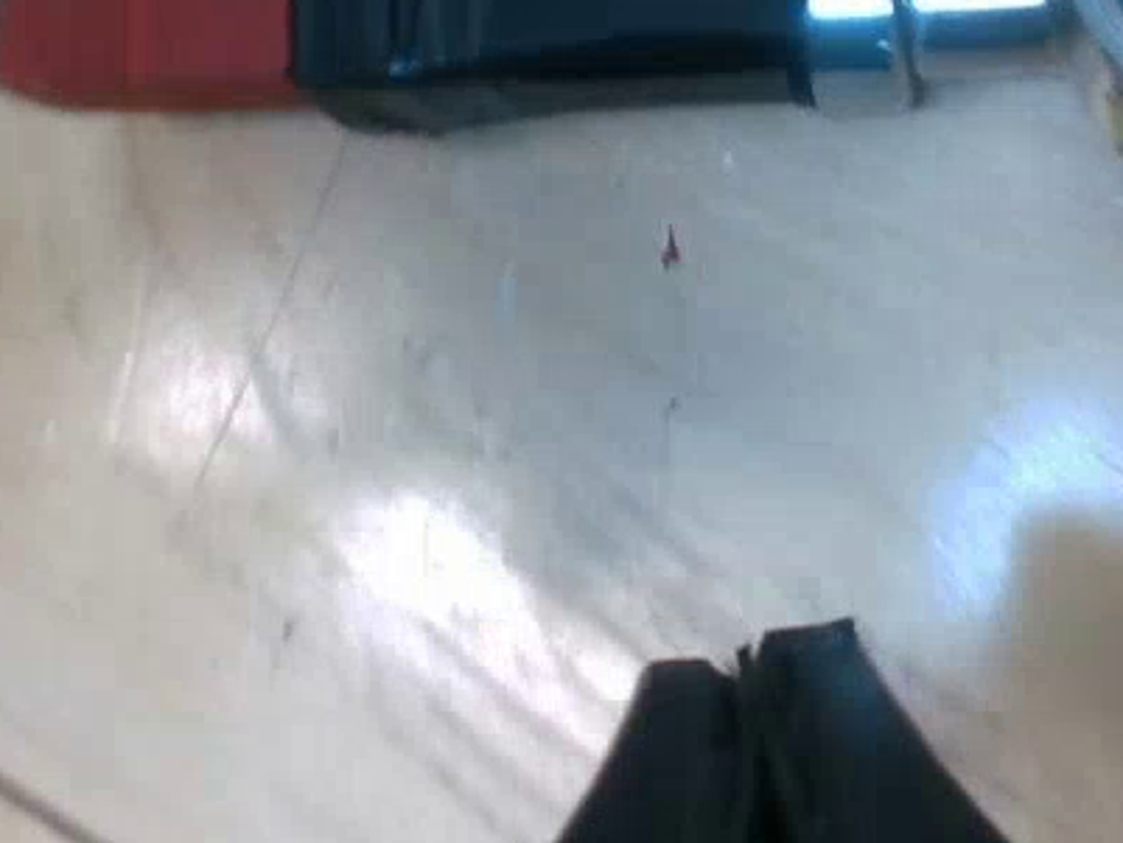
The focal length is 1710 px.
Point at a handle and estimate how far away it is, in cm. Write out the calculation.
Pixel: (432, 18)
Edge pixels: (295, 16), (1057, 16)
Apparent size = 1057 - 295 = 762 px
Real size ≈ 9.7 cm
Distance from the camera = focal length * real size / apparent size = 1710 * 9.7 / 762 = 21.8 cm
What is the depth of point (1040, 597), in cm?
22.4
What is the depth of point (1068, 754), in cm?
22.3
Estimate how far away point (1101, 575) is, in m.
0.22
